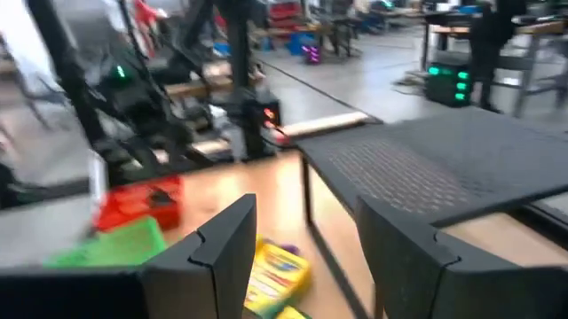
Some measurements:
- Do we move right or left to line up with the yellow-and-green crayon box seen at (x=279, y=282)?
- left
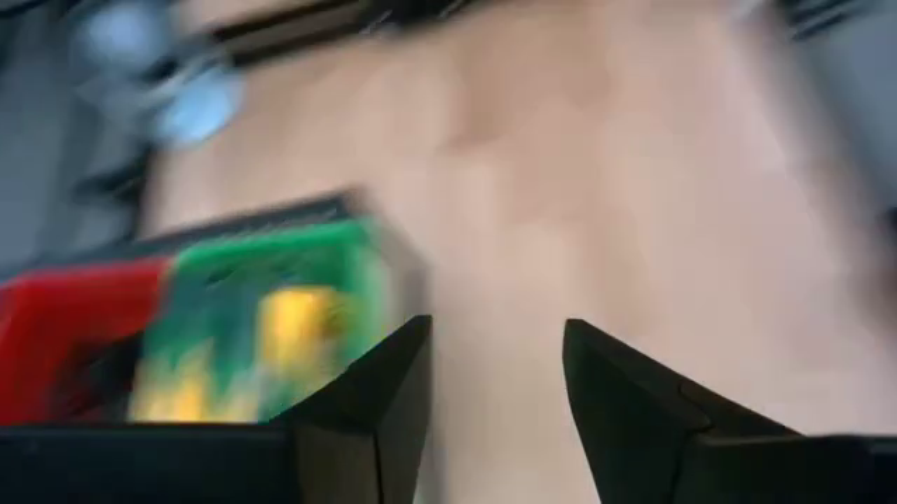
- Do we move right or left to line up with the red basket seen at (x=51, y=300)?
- left
